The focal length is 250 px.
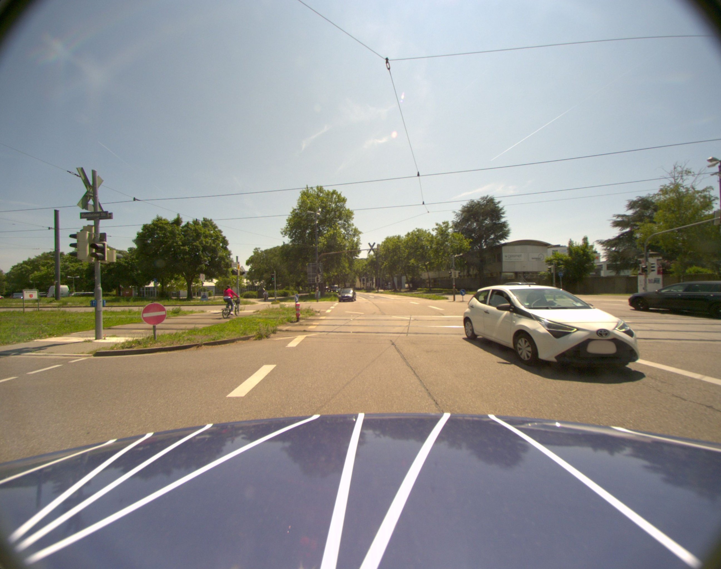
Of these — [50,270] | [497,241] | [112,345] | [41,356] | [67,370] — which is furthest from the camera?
[50,270]

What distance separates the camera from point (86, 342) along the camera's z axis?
8100mm

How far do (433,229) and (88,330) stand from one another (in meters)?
43.3

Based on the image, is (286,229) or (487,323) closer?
(487,323)

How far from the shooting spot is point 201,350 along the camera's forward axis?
21.4 feet

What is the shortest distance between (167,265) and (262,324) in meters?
30.6

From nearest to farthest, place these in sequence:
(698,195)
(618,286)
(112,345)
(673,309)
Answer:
(112,345)
(673,309)
(698,195)
(618,286)

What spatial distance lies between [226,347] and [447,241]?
42.9 metres

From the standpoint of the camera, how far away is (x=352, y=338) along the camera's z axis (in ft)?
26.3

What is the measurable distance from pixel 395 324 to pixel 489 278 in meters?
46.8

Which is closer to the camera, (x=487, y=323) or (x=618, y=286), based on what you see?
(x=487, y=323)

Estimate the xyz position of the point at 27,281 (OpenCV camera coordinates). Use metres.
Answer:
(-101.87, -1.78, 77.16)

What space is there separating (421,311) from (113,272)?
6113 cm

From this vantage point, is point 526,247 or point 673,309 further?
point 526,247

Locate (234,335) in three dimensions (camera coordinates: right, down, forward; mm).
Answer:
(-4236, 1600, 8437)

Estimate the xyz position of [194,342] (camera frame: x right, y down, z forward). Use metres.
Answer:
(-5.00, 1.64, 7.57)

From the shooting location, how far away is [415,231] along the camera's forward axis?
56.1 metres

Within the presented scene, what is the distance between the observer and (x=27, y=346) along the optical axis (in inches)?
300

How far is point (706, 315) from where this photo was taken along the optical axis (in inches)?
400

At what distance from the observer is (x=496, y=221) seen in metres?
46.3

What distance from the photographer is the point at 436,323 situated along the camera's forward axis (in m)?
11.0

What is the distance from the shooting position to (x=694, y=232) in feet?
82.8

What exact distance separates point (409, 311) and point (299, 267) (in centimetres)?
3390
